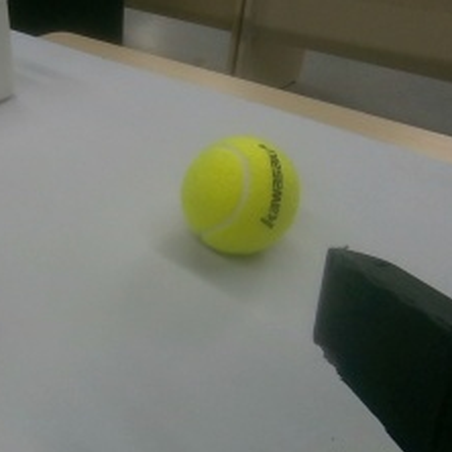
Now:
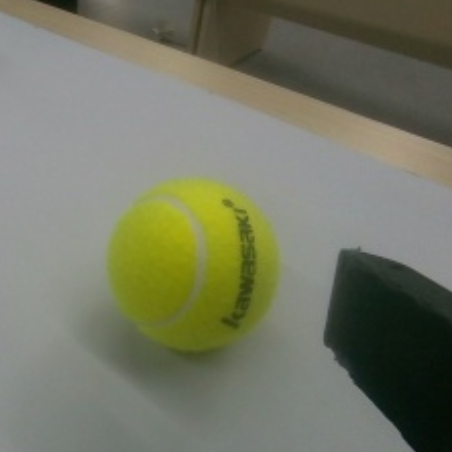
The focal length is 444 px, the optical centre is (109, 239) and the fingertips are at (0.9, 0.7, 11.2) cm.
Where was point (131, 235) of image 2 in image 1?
[199, 169]
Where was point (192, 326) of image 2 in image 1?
[241, 224]
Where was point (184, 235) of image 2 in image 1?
[234, 163]
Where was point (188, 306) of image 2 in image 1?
[239, 208]
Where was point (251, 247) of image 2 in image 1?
[279, 171]
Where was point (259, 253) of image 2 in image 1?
[284, 176]
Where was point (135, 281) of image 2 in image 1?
[202, 197]
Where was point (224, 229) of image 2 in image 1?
[261, 159]
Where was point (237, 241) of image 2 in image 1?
[269, 167]
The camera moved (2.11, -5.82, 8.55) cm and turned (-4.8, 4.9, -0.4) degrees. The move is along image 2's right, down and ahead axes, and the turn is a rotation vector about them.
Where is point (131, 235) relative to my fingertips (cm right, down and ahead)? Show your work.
In image 1: (199, 169)
Lens distortion: small
Without the rotation = (199, 169) rotated by (4.8, -4.9, 0.4) degrees = (162, 132)
Parallax in y = 132 - 235 = -103 px
Pixels from centre = 132 - 239 = -107 px
Depth = (focal length × move down - pixels from centre × move ahead) / parallax = (444 × (-5.82) - (-107) × 8.55) / (-103) = (-2584.08 - (-914.85)) / (-103) = -1669.23 / (-103) = 16.2 cm
Right of the camera = (x - centre x) × depth / focal length = (131 - 109) × 16.2 / 444 = 0.8 cm
Down from the camera = (y - centre y) × depth / focal length = (235 - 239) × 16.2 / 444 = -0.1 cm
From the fingertips = (right, down, depth) - fingertips = (0.8, -0.1, 16.2) - (0.9, 0.7, 11.2) = (-0.1, -0.8, 5.0) cm
Would closing now pinch that exact spot? no
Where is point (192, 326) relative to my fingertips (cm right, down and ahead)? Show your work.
In image 1: (241, 224)
Lens distortion: small
Without the rotation = (241, 224) rotated by (4.8, -4.9, 0.4) degrees = (201, 188)
Parallax in y = 188 - 326 = -138 px
Pixels from centre = 188 - 239 = -51 px
Depth = (focal length × move down - pixels from centre × move ahead) / parallax = (444 × (-5.82) - (-51) × 8.55) / (-138) = (-2584.08 - (-436.05)) / (-138) = -2148.03 / (-138) = 15.6 cm
Right of the camera = (x - centre x) × depth / focal length = (192 - 109) × 15.6 / 444 = 2.9 cm
Down from the camera = (y - centre y) × depth / focal length = (326 - 239) × 15.6 / 444 = 3.1 cm
From the fingertips = (right, down, depth) - fingertips = (2.9, 3.1, 15.6) - (0.9, 0.7, 11.2) = (2.0, 2.4, 4.4) cm
Would closing now pinch that exact spot? no
